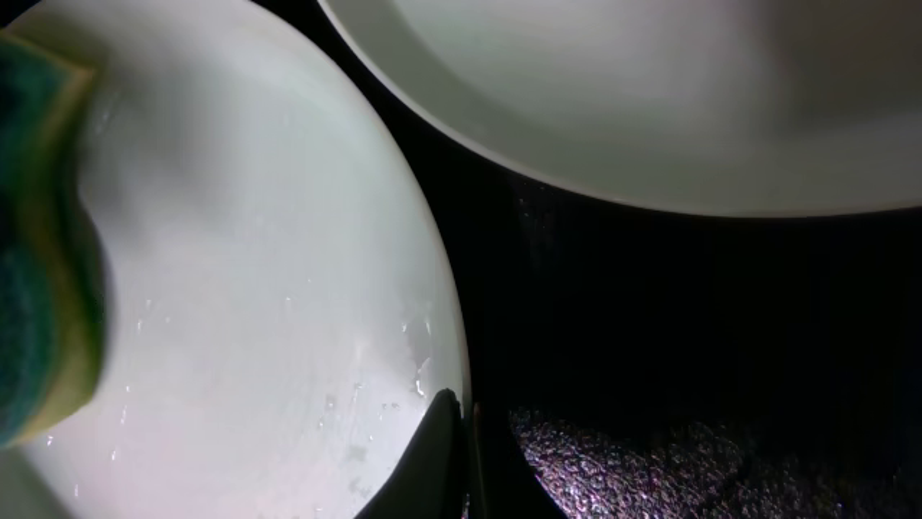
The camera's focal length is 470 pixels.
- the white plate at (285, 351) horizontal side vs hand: left
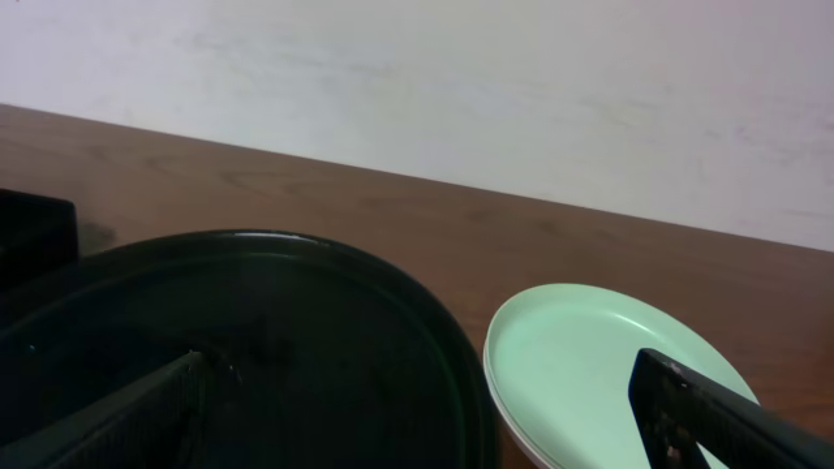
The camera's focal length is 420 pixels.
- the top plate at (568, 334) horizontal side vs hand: right
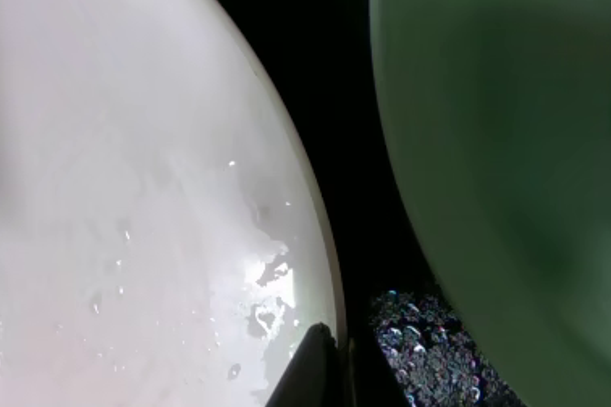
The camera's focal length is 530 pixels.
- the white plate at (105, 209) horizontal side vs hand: left
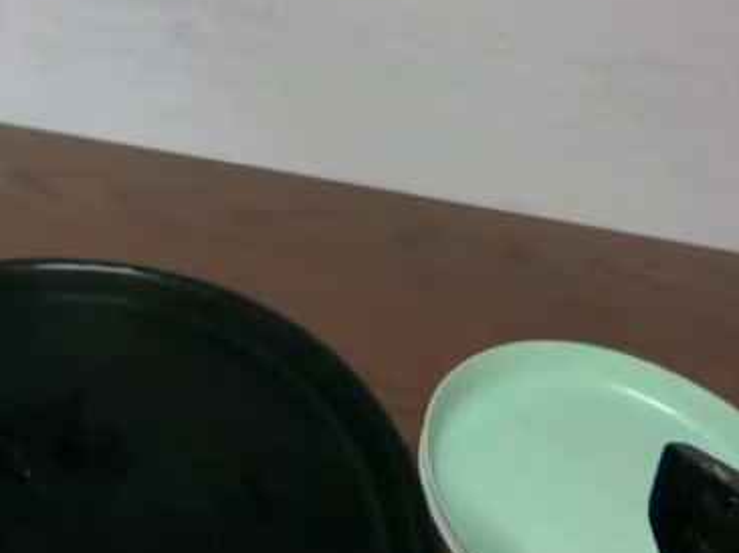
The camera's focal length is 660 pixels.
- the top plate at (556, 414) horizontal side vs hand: right
